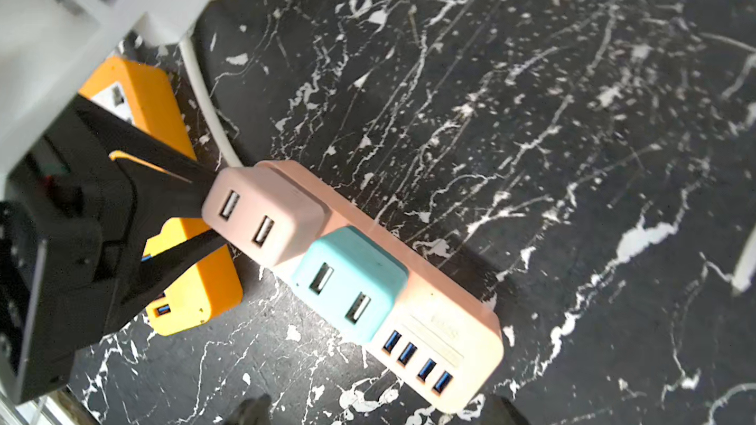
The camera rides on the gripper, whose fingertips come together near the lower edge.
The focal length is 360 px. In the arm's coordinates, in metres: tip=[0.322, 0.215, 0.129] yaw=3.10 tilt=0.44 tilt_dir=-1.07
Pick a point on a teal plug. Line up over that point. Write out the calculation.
Teal plug: at (350, 281)
Spot straight below the gripper: (419, 304)
Gap right in the image: about -0.025 m
Gap up in the image: about 0.020 m
Image right, in the arm's axes = (cos(yaw), sin(yaw)) = (cos(3.10), sin(3.10)) = (-0.999, 0.042)
Image up, in the arm's axes = (-sin(yaw), cos(yaw)) = (-0.042, -0.999)
Move = gap right * image right + gap up * image up = -0.025 * (-0.999, 0.042) + 0.020 * (-0.042, -0.999) = (0.024, -0.021) m
Goal = tip + move = (0.322, 0.215) + (0.024, -0.021) = (0.346, 0.194) m
Length of the move = sqrt(0.024^2 + (-0.021)^2) = 0.032 m
Already lined up (within 0.02 m)? 0.032 >= 0.02, so no
